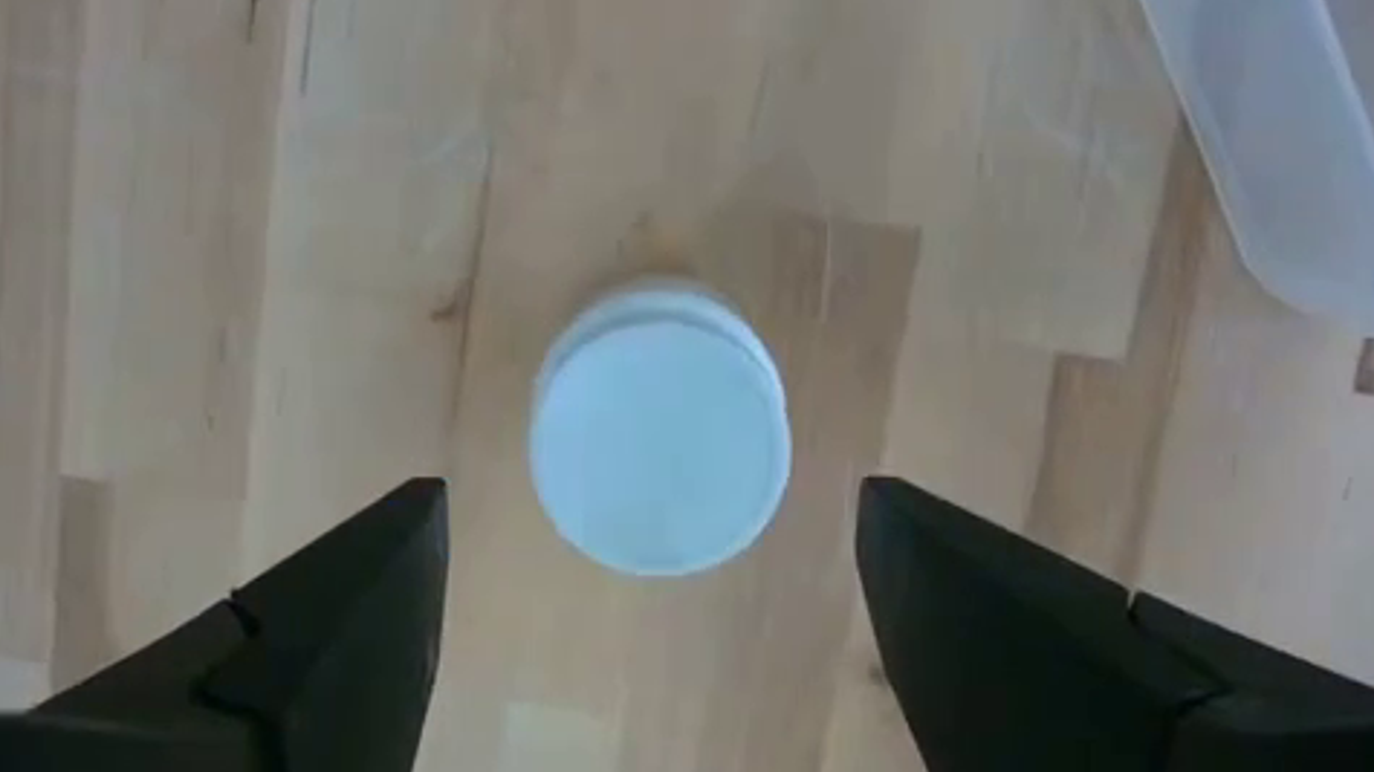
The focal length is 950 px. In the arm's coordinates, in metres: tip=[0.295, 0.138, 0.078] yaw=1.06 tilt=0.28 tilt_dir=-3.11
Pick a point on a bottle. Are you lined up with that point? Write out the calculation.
Bottle: pixel (663, 426)
Where the gripper would land: (685, 489)
Gap right in the picture ~ -0.004 m
Gap up in the picture ~ 0.008 m
Picture right, in the arm's axes = (cos(yaw), sin(yaw)) = (cos(1.06), sin(1.06)) = (0.489, 0.872)
Picture up, in the arm's axes = (-sin(yaw), cos(yaw)) = (-0.872, 0.489)
Move = gap right * picture right + gap up * picture up = -0.004 * (0.489, 0.872) + 0.008 * (-0.872, 0.489) = (-0.009, 0.000) m
Target = tip + move = (0.295, 0.138) + (-0.009, 0.000) = (0.286, 0.138) m
Length of the move = sqrt((-0.009)**2 + 0.000**2) = 0.009 m
Lined up (within 0.02 m)? 0.009 < 0.02, so yes
